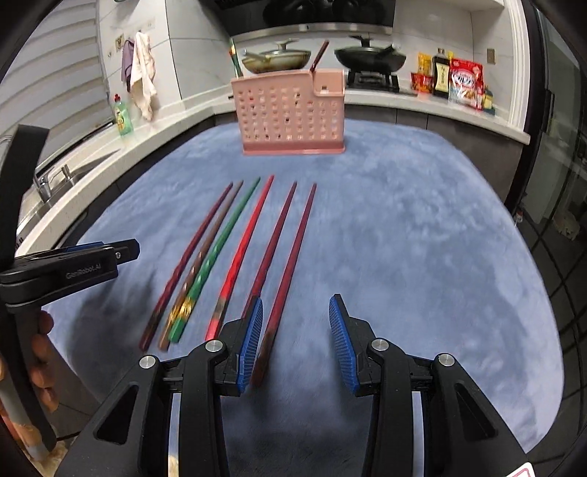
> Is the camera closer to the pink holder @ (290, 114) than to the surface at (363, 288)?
no
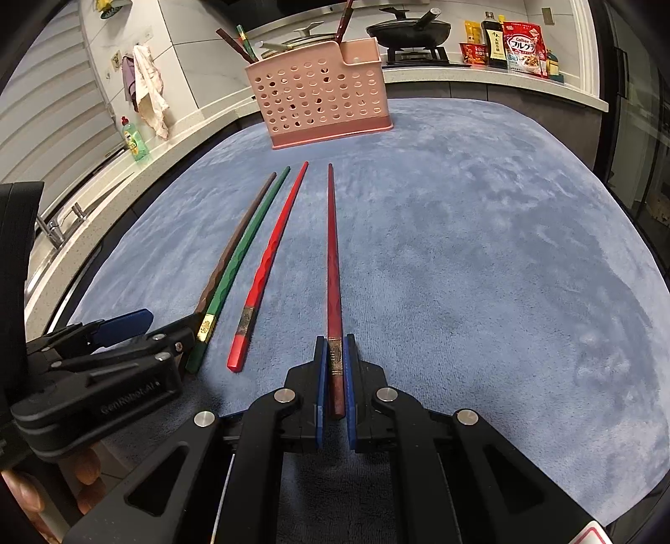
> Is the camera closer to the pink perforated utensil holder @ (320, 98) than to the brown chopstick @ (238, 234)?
no
